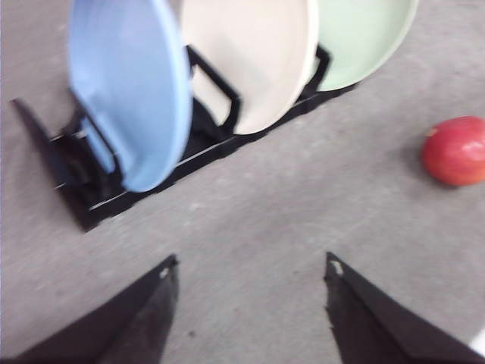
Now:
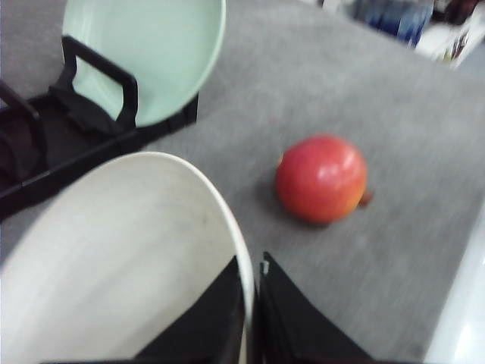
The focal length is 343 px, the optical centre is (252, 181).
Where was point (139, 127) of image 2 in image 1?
[319, 90]
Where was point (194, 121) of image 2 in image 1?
[355, 87]
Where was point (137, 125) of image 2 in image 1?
[318, 89]
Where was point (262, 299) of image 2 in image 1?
on the gripper
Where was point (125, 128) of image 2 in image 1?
[312, 91]
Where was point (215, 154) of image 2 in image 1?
[371, 118]
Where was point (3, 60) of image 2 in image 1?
hidden
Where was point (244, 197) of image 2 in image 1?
[393, 156]
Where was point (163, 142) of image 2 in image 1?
[331, 103]
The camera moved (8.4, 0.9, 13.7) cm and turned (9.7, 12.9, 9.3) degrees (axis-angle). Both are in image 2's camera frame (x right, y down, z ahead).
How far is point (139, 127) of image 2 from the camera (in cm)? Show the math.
In image 1: (319, 90)
Lens distortion: small
Corrected for the turn = (319, 90) rotated by (-9.7, -12.9, -9.3) degrees = (230, 148)
Shift in x = 230 - 139 = 91 px
Pixels from centre = 230 - 252 = -22 px
Depth = (focal length * move right - pixels from centre * move ahead) / shift = (343 * 8.4 - (-22) * 13.7) / 91 = (2881.2 - (-301.4)) / 91 = 3182.6 / 91 = 35.0 cm
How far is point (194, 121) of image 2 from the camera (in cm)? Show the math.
In image 1: (355, 87)
Lens distortion: small
Corrected for the turn = (355, 87) rotated by (-9.7, -12.9, -9.3) degrees = (262, 141)
Shift in x = 262 - 194 = 68 px
Pixels from centre = 262 - 252 = 10 px
Depth = (focal length * move right - pixels from centre * move ahead) / shift = (343 * 8.4 - 10 * 13.7) / 68 = (2881.2 - 137) / 68 = 2744.2 / 68 = 40.4 cm
